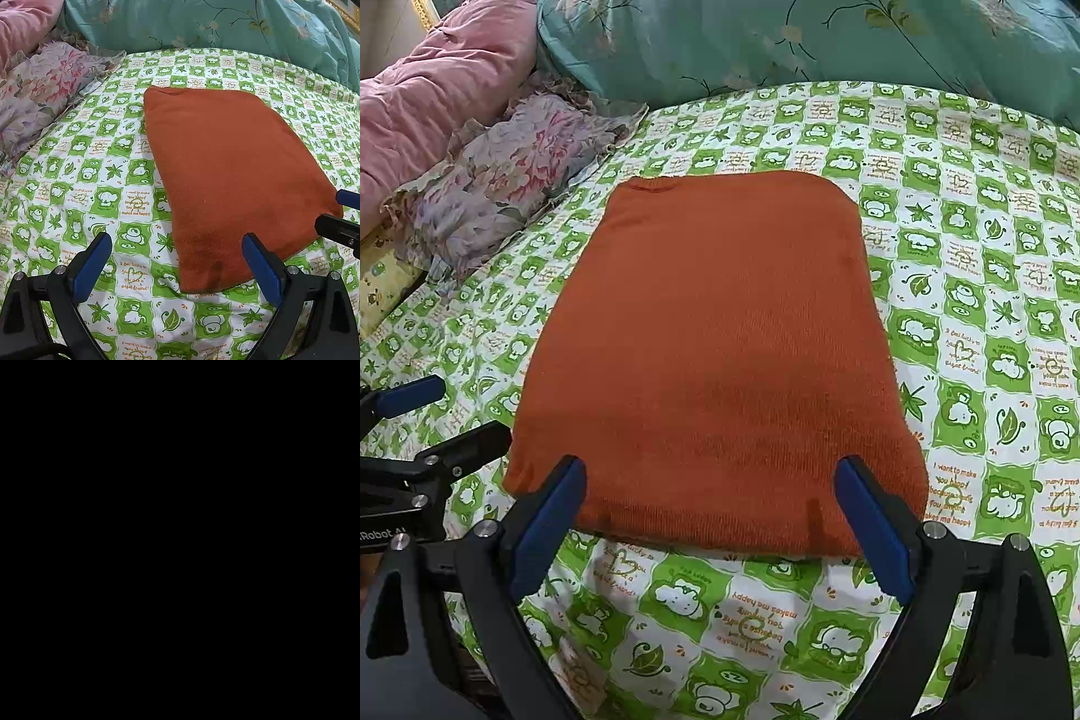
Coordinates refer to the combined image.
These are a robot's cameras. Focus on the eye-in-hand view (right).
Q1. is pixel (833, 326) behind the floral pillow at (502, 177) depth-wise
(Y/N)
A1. N

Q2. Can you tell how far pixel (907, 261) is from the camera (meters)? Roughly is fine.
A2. 0.23 meters

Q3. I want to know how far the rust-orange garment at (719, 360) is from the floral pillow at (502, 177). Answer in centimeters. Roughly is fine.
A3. 47 centimeters

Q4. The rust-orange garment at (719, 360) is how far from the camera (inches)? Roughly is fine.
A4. 7 inches

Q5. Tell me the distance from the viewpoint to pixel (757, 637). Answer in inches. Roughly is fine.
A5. 5 inches

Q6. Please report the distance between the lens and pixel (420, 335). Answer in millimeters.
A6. 359 millimeters

